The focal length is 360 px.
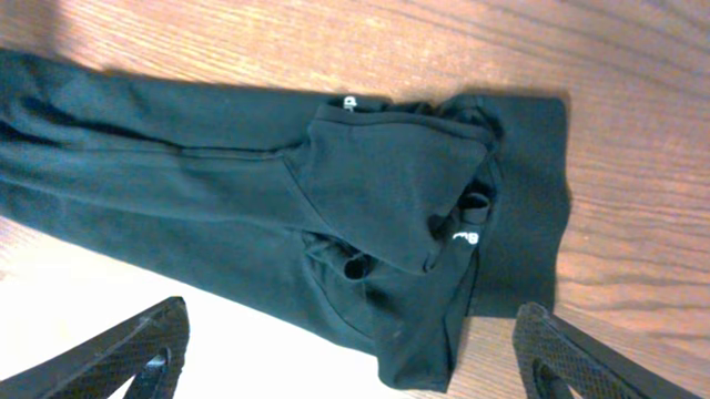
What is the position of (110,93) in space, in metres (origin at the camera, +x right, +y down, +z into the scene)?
(-0.248, -0.108, 0.367)

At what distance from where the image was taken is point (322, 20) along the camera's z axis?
0.334 metres

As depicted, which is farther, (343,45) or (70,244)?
(70,244)

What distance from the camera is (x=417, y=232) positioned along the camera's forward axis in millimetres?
265

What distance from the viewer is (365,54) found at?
0.327 meters

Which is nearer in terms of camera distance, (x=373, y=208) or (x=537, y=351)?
(x=537, y=351)

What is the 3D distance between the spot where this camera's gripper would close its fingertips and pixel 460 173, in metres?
0.201

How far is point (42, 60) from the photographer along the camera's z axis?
0.393 metres

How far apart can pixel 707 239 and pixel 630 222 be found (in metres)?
0.054

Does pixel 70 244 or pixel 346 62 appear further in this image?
pixel 70 244

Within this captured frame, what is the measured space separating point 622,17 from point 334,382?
0.404m

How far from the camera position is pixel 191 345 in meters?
0.376

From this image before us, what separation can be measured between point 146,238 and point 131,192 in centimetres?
5.0

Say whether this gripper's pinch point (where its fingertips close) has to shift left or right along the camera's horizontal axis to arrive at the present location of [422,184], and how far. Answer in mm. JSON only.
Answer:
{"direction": "right", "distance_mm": 53}

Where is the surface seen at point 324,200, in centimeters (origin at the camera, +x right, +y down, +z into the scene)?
(-2.3, 0.2, 30.1)

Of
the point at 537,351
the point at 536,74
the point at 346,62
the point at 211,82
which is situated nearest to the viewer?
the point at 537,351

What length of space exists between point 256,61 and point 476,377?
14.10 inches

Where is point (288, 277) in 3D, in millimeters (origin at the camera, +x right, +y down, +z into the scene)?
(-59, 75, 341)

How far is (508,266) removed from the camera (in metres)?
0.302

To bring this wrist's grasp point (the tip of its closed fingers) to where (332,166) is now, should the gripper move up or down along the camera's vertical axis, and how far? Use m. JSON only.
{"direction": "up", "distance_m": 0.061}

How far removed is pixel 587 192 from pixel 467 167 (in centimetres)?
11.2

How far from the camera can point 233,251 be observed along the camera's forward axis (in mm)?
352

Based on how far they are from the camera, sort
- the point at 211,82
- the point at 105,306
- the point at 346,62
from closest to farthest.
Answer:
the point at 346,62
the point at 211,82
the point at 105,306

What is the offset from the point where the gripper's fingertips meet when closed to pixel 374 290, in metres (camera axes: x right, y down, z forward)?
(0.020, 0.046, 0.217)

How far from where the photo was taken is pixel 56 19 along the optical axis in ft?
1.286

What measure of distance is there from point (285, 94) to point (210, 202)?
0.124 meters

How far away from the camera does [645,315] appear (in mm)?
291
